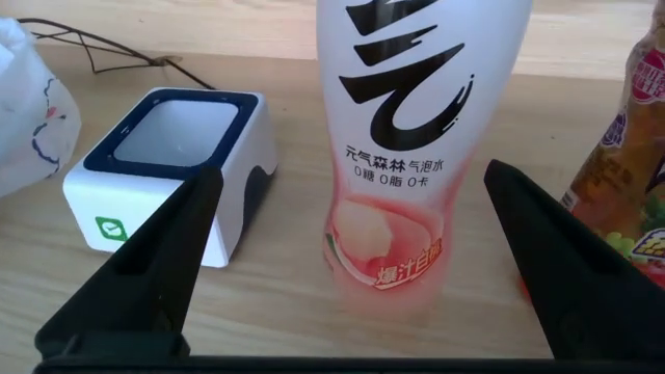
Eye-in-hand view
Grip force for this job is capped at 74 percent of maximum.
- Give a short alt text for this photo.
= Gripper around a drink bottle on a wooden surface
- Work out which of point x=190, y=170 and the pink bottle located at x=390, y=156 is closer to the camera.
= pink bottle located at x=390, y=156
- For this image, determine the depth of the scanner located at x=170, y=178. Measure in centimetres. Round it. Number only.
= 19
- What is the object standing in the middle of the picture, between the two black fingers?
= A bottle of sparkling water
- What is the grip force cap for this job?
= The grip force is capped at 74 percent of maximum.
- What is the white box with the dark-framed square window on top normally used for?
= It is normally used to scan payment codes shown on a phone.
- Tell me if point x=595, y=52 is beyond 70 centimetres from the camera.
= No
